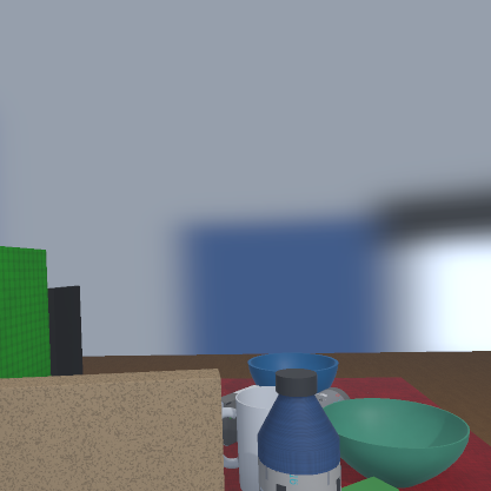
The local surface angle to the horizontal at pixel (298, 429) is 61 degrees.
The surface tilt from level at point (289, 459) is 90 degrees.
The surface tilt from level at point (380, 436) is 45 degrees.
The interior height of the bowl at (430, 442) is 5.4 cm.
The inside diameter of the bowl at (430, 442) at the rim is 14.6 cm.
